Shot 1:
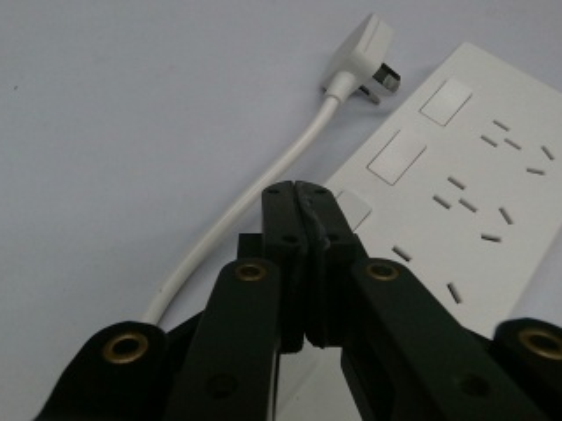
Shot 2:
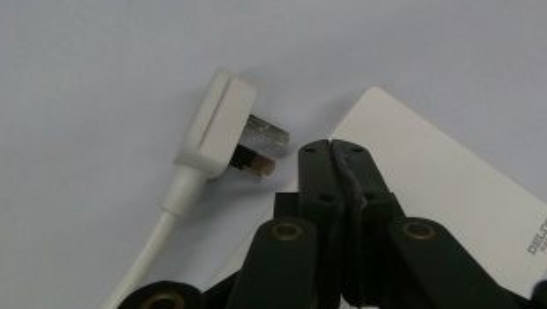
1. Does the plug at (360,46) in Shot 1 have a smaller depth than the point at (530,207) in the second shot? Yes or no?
no
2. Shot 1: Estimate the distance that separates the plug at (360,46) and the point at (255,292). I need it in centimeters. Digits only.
15.7
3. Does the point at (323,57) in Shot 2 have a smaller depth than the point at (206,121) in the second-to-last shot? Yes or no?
yes
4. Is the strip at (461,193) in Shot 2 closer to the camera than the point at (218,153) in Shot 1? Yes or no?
yes
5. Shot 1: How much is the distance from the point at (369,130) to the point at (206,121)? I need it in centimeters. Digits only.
8.8
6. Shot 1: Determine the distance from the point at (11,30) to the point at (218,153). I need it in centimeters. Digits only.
15.4
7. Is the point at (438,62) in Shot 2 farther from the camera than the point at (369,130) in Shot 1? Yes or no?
no
